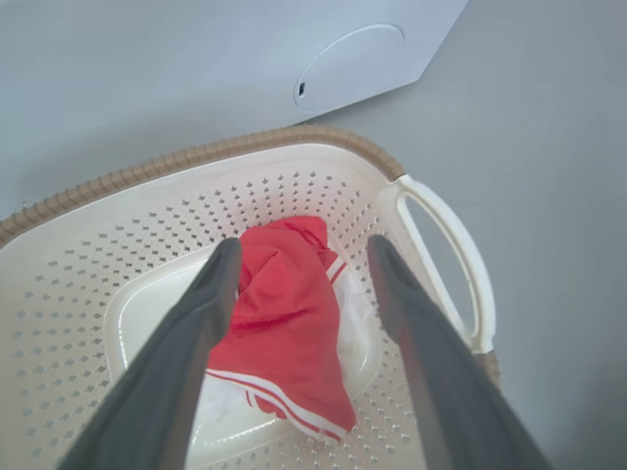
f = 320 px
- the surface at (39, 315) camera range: 21.8 centimeters
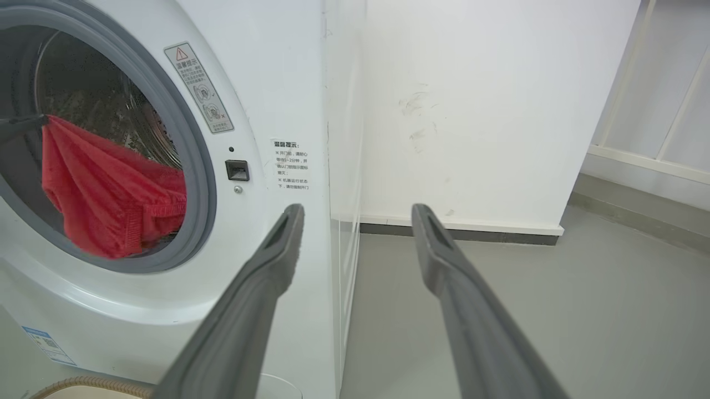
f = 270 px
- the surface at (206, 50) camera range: 23.1 centimeters
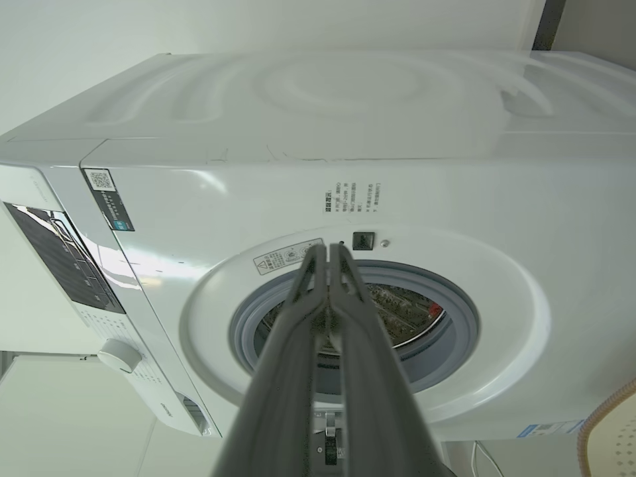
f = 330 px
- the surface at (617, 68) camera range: 53.6 centimeters
